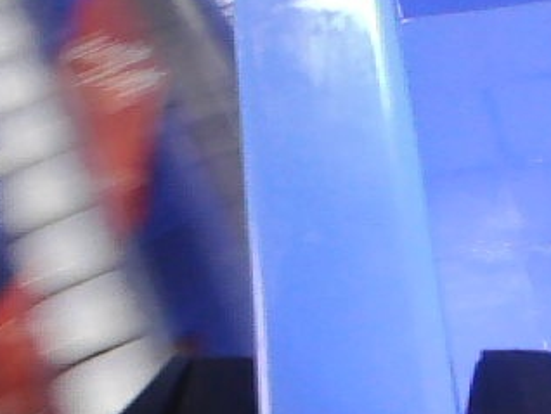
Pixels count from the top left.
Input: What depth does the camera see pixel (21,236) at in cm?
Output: 44.2 cm.
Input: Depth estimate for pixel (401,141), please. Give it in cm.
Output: 10.4 cm.
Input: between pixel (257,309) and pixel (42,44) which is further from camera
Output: Pixel (42,44).
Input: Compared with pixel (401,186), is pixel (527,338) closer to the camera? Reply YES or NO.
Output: NO.
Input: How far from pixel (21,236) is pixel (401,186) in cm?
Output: 36.9 cm.
